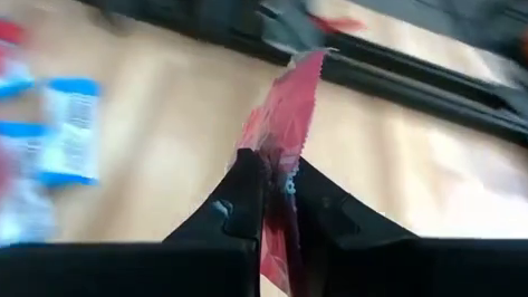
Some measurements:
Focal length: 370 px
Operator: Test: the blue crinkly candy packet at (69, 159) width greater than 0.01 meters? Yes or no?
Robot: yes
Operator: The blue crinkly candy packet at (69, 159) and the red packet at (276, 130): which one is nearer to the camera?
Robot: the red packet
